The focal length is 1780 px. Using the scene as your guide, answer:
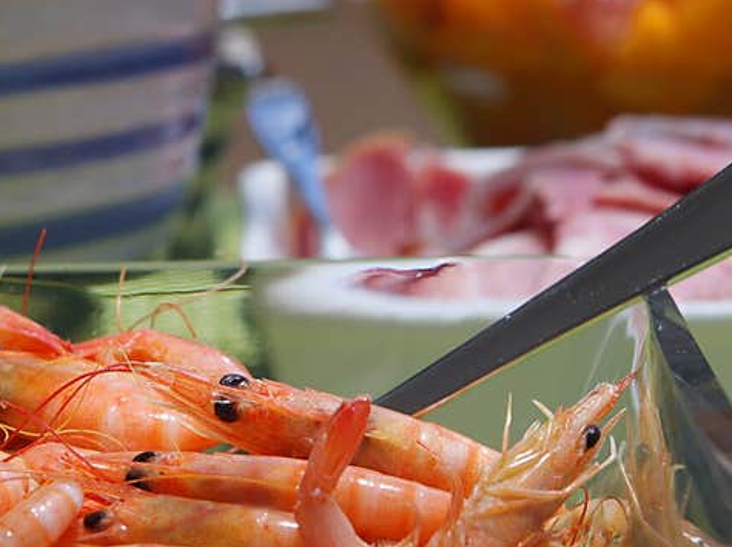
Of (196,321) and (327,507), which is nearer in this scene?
(327,507)

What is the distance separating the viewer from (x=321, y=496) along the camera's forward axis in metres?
0.41

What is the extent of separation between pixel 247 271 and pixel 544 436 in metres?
0.12

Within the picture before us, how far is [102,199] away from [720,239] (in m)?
0.35

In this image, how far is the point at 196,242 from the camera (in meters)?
0.95

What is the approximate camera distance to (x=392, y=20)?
1.11 metres

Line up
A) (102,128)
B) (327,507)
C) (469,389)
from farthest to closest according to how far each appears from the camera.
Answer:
1. (102,128)
2. (469,389)
3. (327,507)

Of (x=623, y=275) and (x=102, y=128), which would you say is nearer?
(x=623, y=275)

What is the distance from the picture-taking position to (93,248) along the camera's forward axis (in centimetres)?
74

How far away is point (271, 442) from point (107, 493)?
0.05 m

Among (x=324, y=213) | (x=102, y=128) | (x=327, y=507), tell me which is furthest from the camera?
(x=324, y=213)

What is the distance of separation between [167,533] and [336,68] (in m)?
2.38

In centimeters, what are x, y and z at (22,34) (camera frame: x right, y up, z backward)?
(-13, 9, -69)

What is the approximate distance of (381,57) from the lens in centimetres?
269

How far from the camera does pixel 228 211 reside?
1.06 m

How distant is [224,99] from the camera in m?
1.01

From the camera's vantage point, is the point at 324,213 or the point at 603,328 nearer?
the point at 603,328

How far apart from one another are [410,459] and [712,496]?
11cm

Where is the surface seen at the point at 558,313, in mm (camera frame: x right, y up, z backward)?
(51, -11, -468)

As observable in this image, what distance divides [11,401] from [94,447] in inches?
1.2

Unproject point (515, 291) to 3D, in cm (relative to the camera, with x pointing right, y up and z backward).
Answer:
(4, -1, -51)

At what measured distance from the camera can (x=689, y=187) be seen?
2.50ft

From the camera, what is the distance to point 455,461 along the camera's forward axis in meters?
0.45
